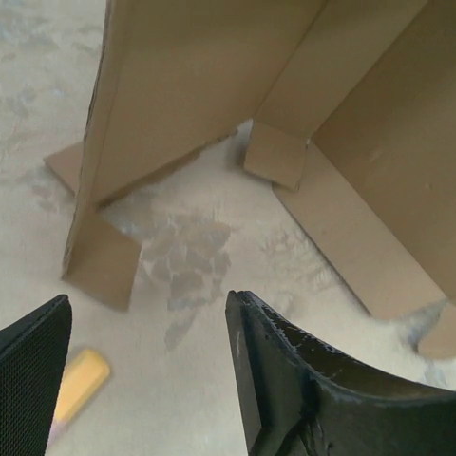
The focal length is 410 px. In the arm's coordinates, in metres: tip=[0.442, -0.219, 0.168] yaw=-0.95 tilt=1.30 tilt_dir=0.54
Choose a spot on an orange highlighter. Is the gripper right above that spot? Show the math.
Orange highlighter: pixel (85, 375)
Going straight down, the gripper lands at: (100, 355)
Error right in the image ≈ -0.009 m
Error up in the image ≈ -0.013 m
Image right, in the arm's axes = (cos(yaw), sin(yaw)) = (cos(-0.95), sin(-0.95)) = (0.582, -0.813)
Image up, in the arm's axes = (-sin(yaw), cos(yaw)) = (0.813, 0.582)
Move = error right × image right + error up × image up = -0.009 × (0.582, -0.813) + (-0.013) × (0.813, 0.582) = (-0.016, 0.000) m
Target = tip + move = (0.442, -0.219) + (-0.016, 0.000) = (0.426, -0.219) m
Length of the move = √((-0.016)² + 0.000²) = 0.016 m
Lined up (within 0.02 m)? 0.016 < 0.02, so yes
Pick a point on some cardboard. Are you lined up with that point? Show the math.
Cardboard: pixel (404, 95)
Going straight down, the gripper lands at: (100, 355)
Error right in the image ≈ 0.191 m
Error up in the image ≈ 0.177 m
Image right, in the arm's axes = (cos(yaw), sin(yaw)) = (cos(-0.95), sin(-0.95)) = (0.582, -0.813)
Image up, in the arm's axes = (-sin(yaw), cos(yaw)) = (0.813, 0.582)
Move = error right × image right + error up × image up = 0.191 × (0.582, -0.813) + 0.177 × (0.813, 0.582) = (0.255, -0.052) m
Target = tip + move = (0.442, -0.219) + (0.255, -0.052) = (0.697, -0.271) m
Length of the move = √(0.255² + (-0.052)²) = 0.260 m
Lined up (within 0.02 m)? 0.260 ≥ 0.02, so no
